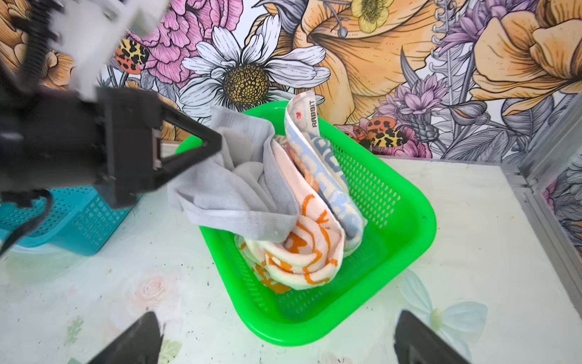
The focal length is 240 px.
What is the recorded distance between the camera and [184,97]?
1.763 ft

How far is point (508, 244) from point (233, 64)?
21.27 inches

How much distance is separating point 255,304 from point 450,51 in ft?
1.463

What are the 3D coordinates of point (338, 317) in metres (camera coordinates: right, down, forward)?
(0.045, 0.123, 0.231)

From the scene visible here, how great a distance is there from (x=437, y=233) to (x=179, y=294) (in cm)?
41.0

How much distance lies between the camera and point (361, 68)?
0.431 meters

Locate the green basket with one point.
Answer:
[419, 227]

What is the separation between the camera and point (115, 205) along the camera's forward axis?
13.4cm

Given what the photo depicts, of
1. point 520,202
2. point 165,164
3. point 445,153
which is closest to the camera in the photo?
point 165,164

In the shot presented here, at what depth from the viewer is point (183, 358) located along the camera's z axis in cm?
29.2

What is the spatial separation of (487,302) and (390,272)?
0.576ft

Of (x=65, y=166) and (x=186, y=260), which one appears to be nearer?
(x=65, y=166)

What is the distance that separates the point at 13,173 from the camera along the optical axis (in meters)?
0.113

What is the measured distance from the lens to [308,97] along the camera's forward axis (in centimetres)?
43.7

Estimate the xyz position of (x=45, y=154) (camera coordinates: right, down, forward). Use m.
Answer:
(-0.132, -0.014, 0.121)

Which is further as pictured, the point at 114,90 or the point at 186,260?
the point at 186,260

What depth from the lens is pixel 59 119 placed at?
0.126 m

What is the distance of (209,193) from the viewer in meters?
0.241
